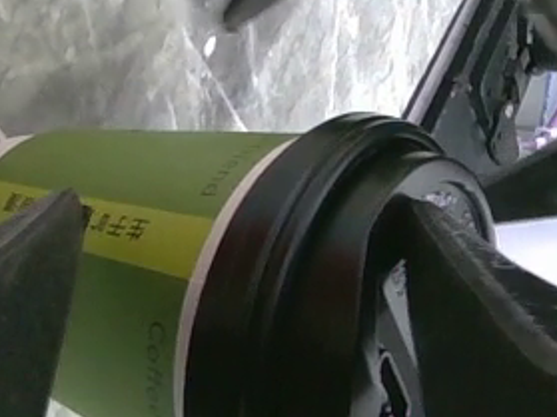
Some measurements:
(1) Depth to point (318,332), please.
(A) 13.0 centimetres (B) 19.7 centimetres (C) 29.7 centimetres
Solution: A
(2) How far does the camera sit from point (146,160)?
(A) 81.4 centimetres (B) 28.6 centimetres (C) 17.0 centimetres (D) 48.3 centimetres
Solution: C
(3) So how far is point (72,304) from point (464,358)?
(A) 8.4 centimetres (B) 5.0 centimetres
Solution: A
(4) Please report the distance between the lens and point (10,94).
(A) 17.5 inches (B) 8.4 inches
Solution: B
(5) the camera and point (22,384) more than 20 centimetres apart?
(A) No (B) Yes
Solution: A
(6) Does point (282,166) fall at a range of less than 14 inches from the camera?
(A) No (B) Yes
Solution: B
